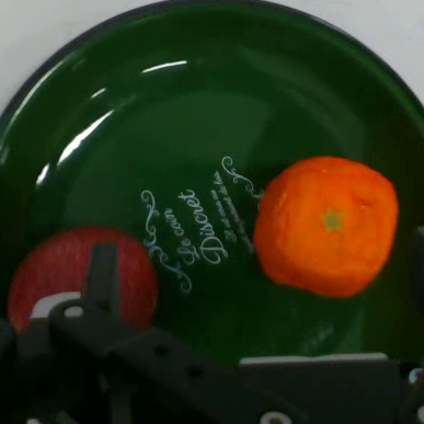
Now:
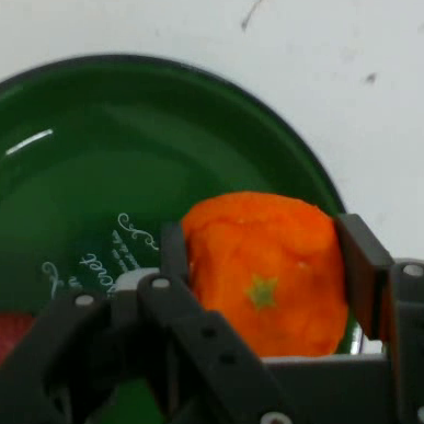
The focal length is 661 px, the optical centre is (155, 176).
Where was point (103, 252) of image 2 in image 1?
[202, 190]
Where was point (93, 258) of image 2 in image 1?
[192, 194]
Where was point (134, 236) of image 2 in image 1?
[235, 180]
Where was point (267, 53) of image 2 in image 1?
[398, 24]
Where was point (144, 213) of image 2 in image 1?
[247, 160]
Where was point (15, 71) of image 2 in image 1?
[144, 4]
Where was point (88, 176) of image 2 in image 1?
[198, 116]
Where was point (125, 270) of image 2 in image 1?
[221, 211]
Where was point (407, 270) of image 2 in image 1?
moved
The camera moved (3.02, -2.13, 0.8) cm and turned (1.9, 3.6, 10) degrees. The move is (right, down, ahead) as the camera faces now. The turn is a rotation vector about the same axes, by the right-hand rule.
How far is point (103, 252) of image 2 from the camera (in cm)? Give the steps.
In image 1: (202, 190)
Lens distortion: small
Corrected for the turn = (202, 190) rotated by (-1.9, -3.6, -10) degrees = (164, 207)
Parallax in x = 164 - 103 = 61 px
Pixels from centre = 164 - 155 = 9 px
Depth = (focal length · move right - pixels from centre · move ahead) / parallax = (661 · 3.02 - 9 · 0.8) / 61 = (1996.22 - 7.2) / 61 = 1989.02 / 61 = 32.6 cm
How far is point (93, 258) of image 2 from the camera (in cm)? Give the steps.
In image 1: (192, 194)
Lens distortion: small
Corrected for the turn = (192, 194) rotated by (-1.9, -3.6, -10) degrees = (155, 213)
Parallax in x = 155 - 93 = 62 px
Pixels from centre = 155 - 155 = 0 px
Depth = (focal length · move right - pixels from centre · move ahead) / parallax = (661 · 3.02 - 0 · 0.8) / 62 = (1996.22 - 0) / 62 = 1996.22 / 62 = 32.2 cm
